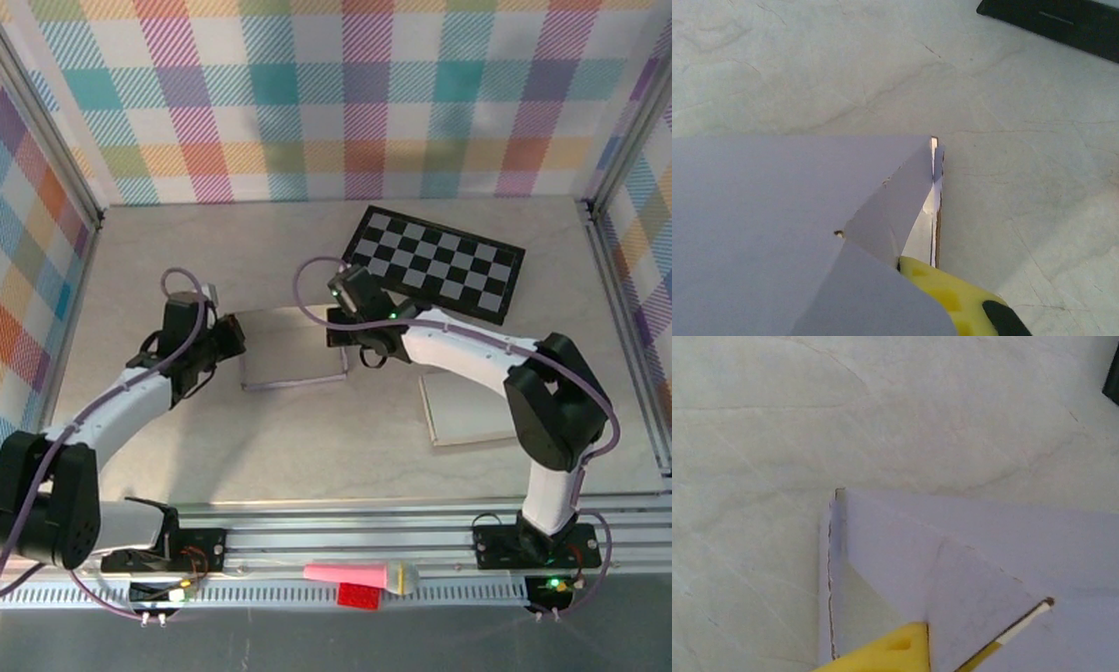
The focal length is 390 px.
What's the distance from my viewpoint to the point at <793, 457>, in meters?
0.20m

For the log: distance between the point at <827, 395> and the point at <679, 359>, in meters?
0.07m

The point at <761, 393> — depth, in meters?
0.20m

Between the point at <761, 393> and the point at <680, 666>, how far is it, in meters?
0.13m

